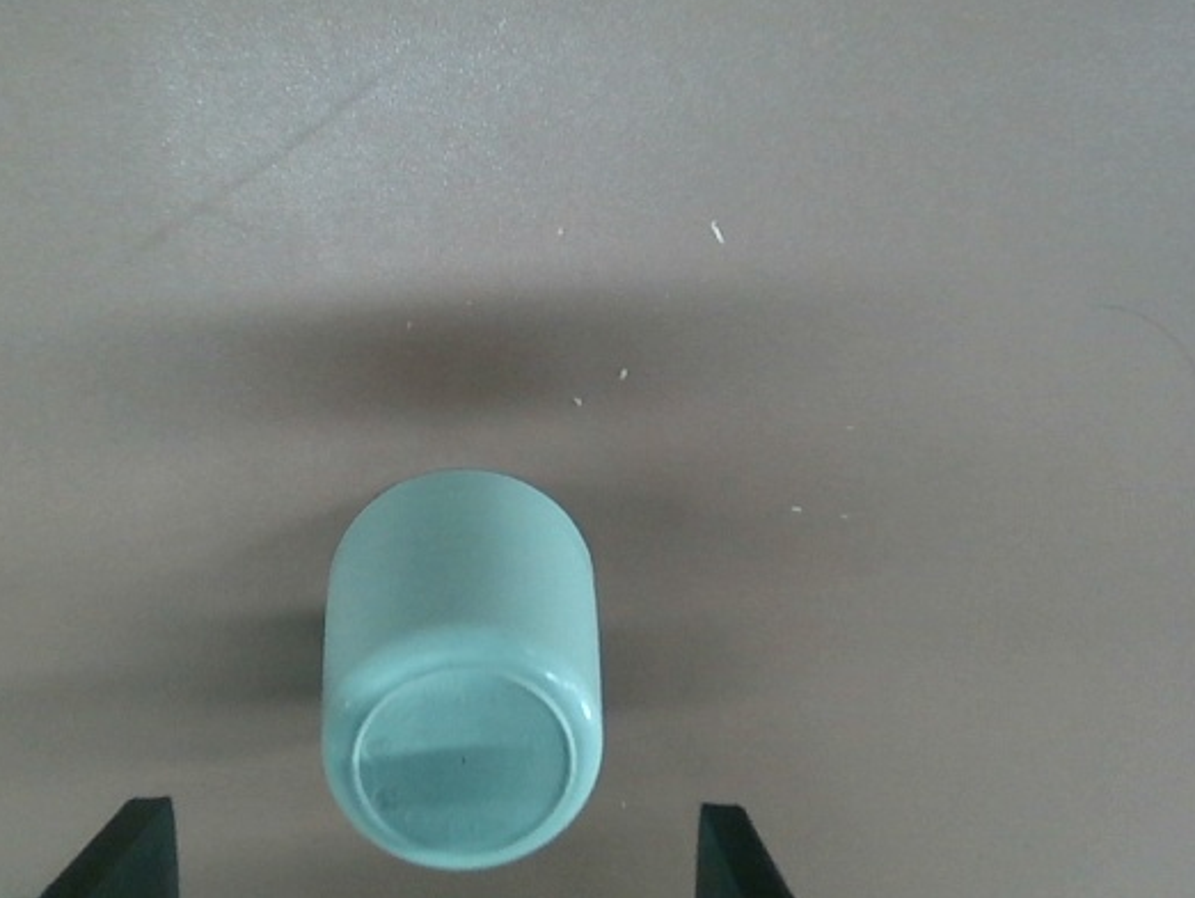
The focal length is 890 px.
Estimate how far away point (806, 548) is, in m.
0.255
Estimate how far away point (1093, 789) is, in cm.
28.8
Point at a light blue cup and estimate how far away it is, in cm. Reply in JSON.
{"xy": [461, 692], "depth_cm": 16.8}
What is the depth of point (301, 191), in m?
0.218
